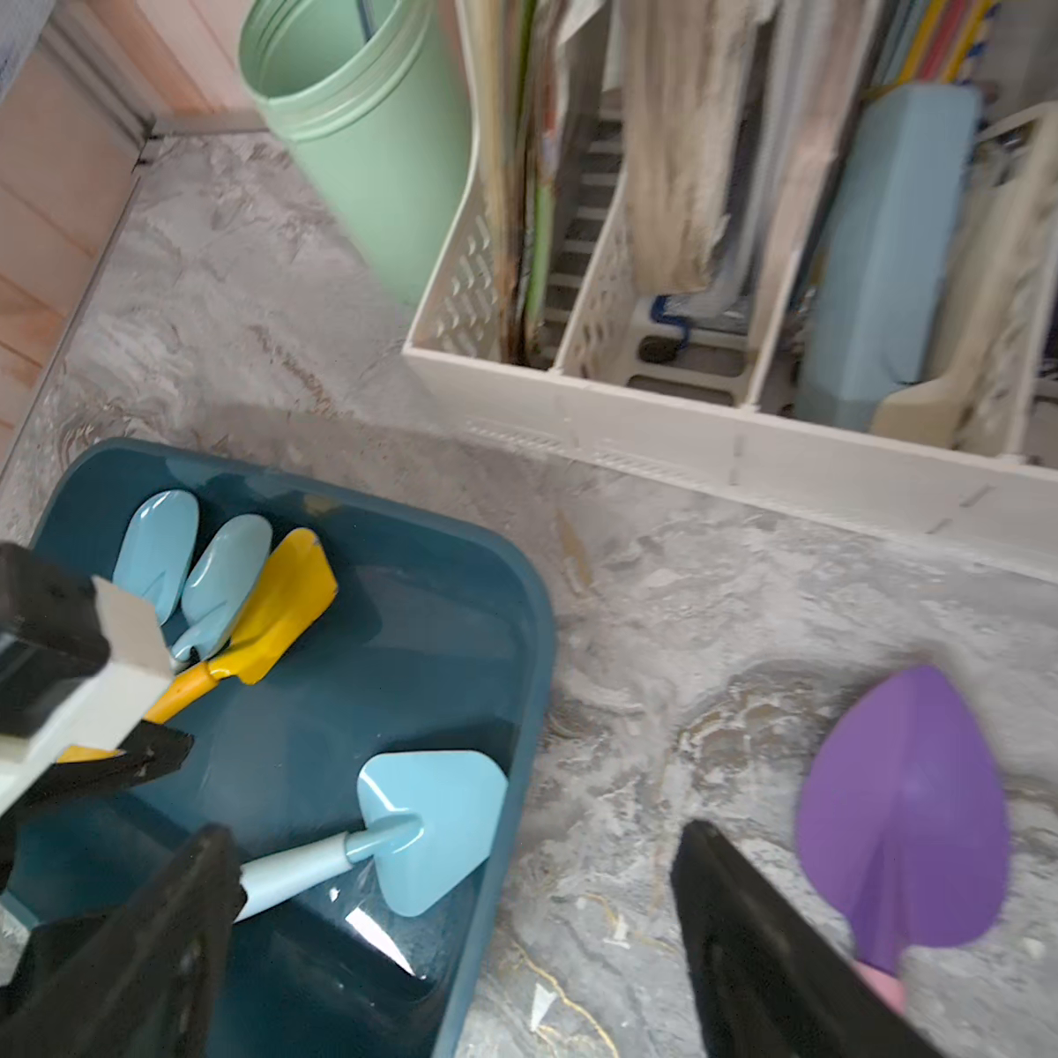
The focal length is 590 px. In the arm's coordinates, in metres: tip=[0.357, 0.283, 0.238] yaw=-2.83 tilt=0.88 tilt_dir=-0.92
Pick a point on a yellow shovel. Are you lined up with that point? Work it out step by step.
Yellow shovel: at (291, 597)
Going straight down, the gripper lands at: (632, 790)
Error right in the picture: about -0.182 m
Error up in the picture: about 0.096 m
Picture right, in the arm's axes = (cos(yaw), sin(yaw)) = (cos(-2.83), sin(-2.83)) = (-0.952, -0.307)
Picture up, in the arm's axes = (-sin(yaw), cos(yaw)) = (0.307, -0.952)
Move = error right * picture right + error up * picture up = -0.182 * (-0.952, -0.307) + 0.096 * (0.307, -0.952) = (0.203, -0.036) m
Goal = tip + move = (0.357, 0.283) + (0.203, -0.036) = (0.560, 0.247) m
Distance to move = sqrt(0.203^2 + (-0.036)^2) = 0.206 m
Lined up (within 0.02 m)? 0.206 >= 0.02, so no
